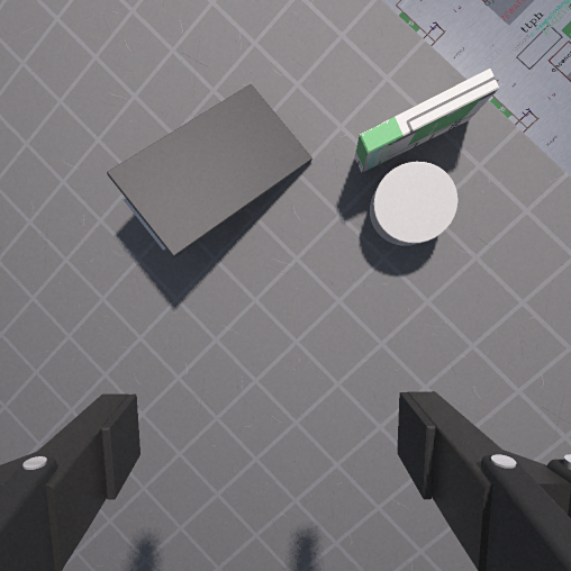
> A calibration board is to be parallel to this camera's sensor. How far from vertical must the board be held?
84°.
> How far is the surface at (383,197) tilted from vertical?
90°.
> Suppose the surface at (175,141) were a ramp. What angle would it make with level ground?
25°.
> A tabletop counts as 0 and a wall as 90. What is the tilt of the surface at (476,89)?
0°.
